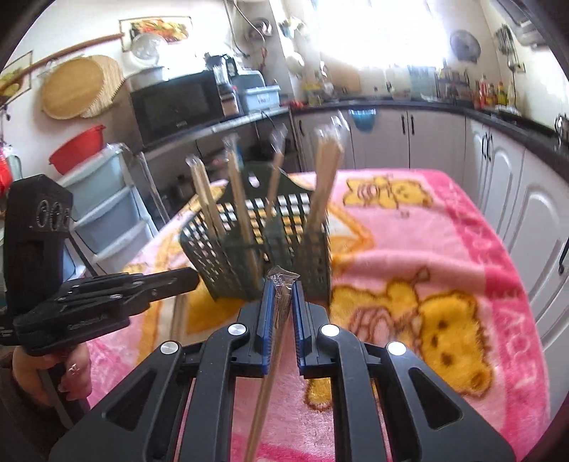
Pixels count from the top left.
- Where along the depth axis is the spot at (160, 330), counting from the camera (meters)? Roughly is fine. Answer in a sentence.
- The z-distance from the camera to the spot at (160, 330) is 0.27 meters.
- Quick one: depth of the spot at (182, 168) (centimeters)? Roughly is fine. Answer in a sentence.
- Relative to the camera, the spot at (182, 168) sits at a depth of 122 centimeters.
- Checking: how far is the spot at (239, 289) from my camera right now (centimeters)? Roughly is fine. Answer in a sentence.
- The spot at (239, 289) has a depth from the camera of 28 centimeters.
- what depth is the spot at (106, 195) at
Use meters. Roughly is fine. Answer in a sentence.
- The z-distance from the camera to the spot at (106, 195) is 0.62 meters.
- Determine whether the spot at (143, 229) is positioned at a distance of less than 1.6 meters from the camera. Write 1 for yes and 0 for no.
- 1
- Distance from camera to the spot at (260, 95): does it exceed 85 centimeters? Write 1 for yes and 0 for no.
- 1
